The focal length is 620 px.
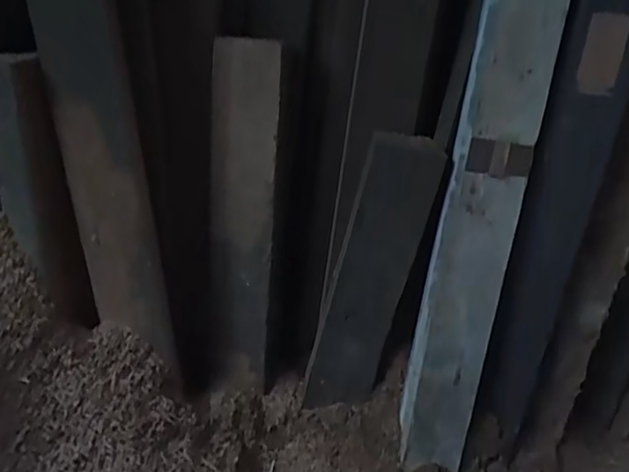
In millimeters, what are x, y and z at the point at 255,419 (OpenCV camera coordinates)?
(-109, 341, 1145)

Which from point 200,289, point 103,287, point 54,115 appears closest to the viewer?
point 54,115

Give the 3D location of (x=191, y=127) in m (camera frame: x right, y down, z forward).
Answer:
(-0.219, -0.194, 1.099)

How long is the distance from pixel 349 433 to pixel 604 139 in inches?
27.38

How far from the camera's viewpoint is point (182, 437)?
105.0 cm

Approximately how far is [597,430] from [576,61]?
29.83 inches

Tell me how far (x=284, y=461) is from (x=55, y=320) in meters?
0.481

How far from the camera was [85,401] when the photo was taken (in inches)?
38.61

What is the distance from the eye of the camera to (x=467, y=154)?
102.9 centimetres

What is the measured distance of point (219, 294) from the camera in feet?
3.611

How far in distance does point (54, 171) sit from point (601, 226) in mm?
948

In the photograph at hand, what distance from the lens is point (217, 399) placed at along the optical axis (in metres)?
1.104

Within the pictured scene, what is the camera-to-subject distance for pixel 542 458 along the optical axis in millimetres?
1237

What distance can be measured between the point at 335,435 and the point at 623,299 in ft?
2.047

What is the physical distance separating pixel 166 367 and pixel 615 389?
0.914 metres

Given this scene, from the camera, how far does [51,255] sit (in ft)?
3.163

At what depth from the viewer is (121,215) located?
37.46 inches

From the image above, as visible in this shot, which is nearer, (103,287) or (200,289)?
(103,287)

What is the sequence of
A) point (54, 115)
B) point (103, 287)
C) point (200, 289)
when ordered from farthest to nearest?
point (200, 289) > point (103, 287) > point (54, 115)

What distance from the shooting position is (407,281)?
3.877 ft

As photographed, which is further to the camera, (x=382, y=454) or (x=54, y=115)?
(x=382, y=454)

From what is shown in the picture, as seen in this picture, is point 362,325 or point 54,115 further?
point 362,325

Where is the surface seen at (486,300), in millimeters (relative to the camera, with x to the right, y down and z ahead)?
(311, 117, 1115)
